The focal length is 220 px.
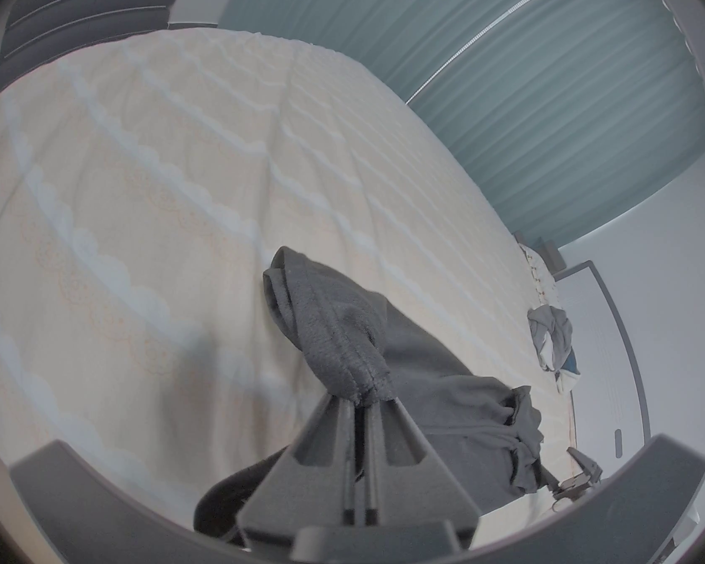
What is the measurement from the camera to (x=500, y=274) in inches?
21.58

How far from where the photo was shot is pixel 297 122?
0.740 ft

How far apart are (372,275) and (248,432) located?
0.157 meters

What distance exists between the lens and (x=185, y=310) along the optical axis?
0.098 meters

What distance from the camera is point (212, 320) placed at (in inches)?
4.17

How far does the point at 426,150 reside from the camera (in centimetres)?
60.0

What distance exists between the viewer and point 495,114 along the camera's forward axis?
3.199ft

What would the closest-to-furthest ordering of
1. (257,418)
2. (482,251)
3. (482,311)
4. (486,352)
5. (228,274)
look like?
(257,418) → (228,274) → (486,352) → (482,311) → (482,251)

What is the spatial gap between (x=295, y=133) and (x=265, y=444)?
28.3cm

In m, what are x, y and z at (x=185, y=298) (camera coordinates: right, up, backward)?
(-0.090, -0.010, -0.100)

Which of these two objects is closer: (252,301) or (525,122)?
(252,301)

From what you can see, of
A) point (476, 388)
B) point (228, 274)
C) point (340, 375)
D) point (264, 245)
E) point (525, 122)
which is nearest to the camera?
point (340, 375)

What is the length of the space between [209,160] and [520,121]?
5.549 feet

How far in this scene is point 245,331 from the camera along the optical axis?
0.378 feet

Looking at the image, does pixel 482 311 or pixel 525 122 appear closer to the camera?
pixel 482 311

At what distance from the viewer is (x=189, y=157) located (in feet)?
0.414

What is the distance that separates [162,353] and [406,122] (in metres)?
0.855

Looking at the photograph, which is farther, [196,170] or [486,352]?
[486,352]

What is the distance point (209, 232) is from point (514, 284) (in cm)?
84.4

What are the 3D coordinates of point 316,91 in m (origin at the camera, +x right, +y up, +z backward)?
(-0.066, 0.335, -0.301)

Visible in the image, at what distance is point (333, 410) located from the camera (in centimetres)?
6.9

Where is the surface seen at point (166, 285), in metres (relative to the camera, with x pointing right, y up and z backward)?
(-0.100, -0.003, -0.096)

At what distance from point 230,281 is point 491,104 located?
1650mm
